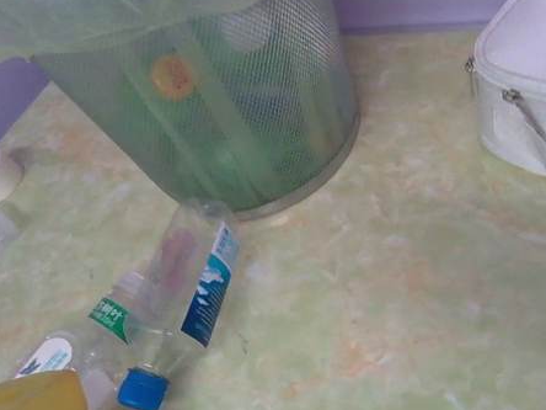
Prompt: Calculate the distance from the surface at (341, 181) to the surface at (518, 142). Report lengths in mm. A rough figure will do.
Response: 150

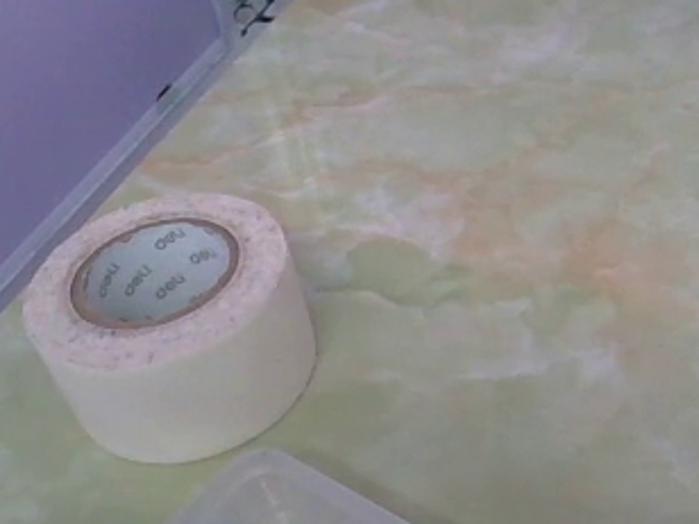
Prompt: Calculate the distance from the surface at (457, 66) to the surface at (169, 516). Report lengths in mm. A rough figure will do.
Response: 220

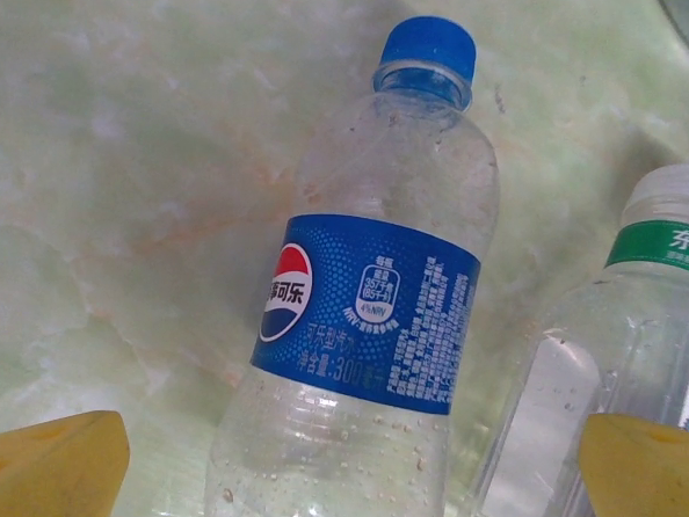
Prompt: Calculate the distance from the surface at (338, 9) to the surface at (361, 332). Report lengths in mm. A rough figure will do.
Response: 126

